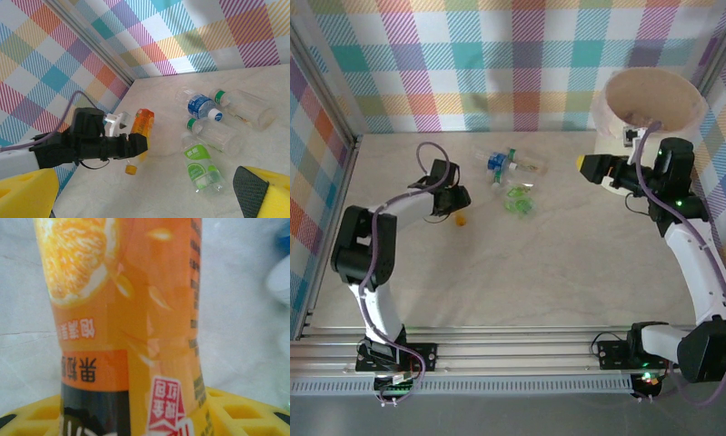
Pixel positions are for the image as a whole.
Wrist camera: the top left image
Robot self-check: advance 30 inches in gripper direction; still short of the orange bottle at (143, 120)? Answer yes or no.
no
